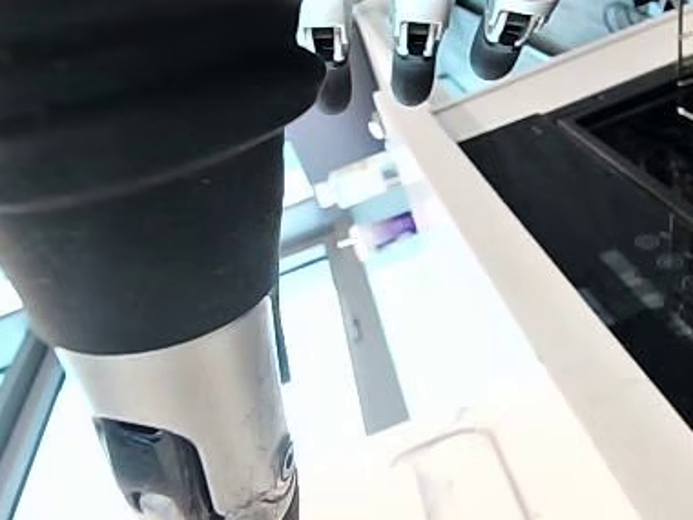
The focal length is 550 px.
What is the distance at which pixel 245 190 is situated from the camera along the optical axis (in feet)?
0.21

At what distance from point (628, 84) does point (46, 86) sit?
59.3 cm

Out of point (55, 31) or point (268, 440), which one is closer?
point (55, 31)

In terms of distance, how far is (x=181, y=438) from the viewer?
0.07 metres

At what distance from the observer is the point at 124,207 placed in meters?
0.06

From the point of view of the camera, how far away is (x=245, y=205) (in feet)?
0.21

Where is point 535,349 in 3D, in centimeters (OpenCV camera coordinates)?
(9.8, 4.6, 28.7)

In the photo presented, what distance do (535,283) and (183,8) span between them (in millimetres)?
303

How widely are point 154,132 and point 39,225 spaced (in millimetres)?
15

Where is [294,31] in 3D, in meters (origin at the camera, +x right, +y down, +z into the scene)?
(-0.006, -0.025, 0.059)

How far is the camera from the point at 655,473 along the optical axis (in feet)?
0.72

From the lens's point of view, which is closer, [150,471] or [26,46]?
[26,46]

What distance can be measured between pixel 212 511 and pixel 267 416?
0.050 feet

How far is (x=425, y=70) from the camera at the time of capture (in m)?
0.19

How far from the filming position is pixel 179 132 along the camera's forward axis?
5.4 centimetres

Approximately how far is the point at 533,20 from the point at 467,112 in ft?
1.34

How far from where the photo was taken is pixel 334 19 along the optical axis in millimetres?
149

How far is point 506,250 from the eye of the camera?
0.35 metres

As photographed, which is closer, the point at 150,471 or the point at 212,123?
the point at 212,123

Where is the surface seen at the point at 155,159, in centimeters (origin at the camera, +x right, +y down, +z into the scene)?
(-1.9, -1.0, 5.4)

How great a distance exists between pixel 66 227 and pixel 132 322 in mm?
14
